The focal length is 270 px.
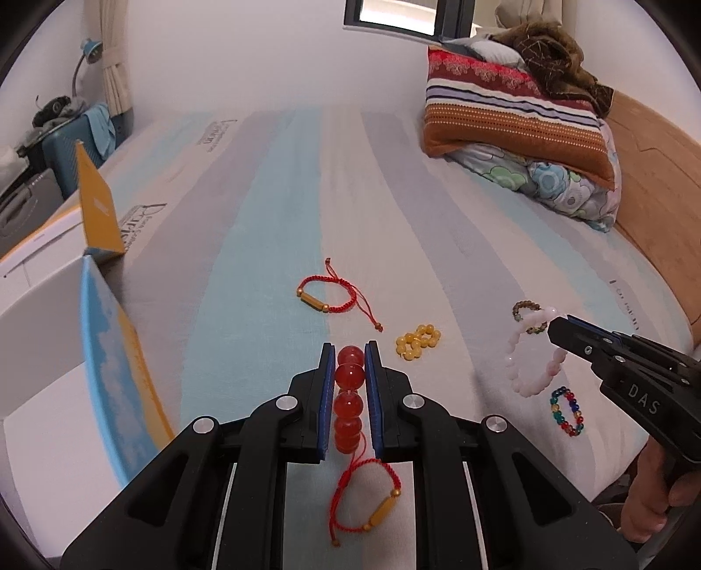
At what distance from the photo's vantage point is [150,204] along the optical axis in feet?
1.457

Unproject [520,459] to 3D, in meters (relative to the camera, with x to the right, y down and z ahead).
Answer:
(0.044, 0.044, 0.048)

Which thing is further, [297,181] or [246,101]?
[246,101]

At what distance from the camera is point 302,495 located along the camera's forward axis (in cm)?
16.5

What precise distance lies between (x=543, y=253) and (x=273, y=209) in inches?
21.21

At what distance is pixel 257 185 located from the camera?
0.512 m

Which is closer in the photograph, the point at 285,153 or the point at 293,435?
the point at 293,435

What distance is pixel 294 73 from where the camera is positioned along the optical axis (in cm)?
81.7

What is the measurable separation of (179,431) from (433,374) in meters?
0.252

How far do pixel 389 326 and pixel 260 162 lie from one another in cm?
53.8

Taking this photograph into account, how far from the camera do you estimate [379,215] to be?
0.462m

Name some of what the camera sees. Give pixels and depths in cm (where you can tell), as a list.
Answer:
- open box [40, 351]
- pink bead bracelet [532, 353]
- striped bed [272, 211]: 44.0 cm

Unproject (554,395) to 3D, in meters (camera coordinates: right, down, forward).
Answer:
(0.251, 0.131, 0.237)

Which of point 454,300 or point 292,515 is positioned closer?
point 292,515

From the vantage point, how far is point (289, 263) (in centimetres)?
34.6

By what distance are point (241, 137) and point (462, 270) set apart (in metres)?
0.770

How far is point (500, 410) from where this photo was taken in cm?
22.8

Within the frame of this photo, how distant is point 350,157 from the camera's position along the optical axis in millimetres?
661
